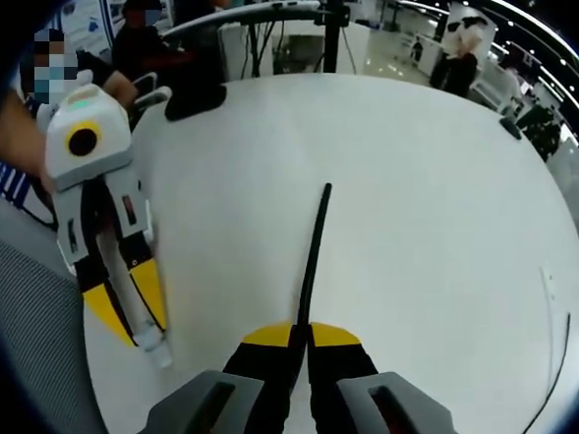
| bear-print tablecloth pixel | Not found |
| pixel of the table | 440,175 |
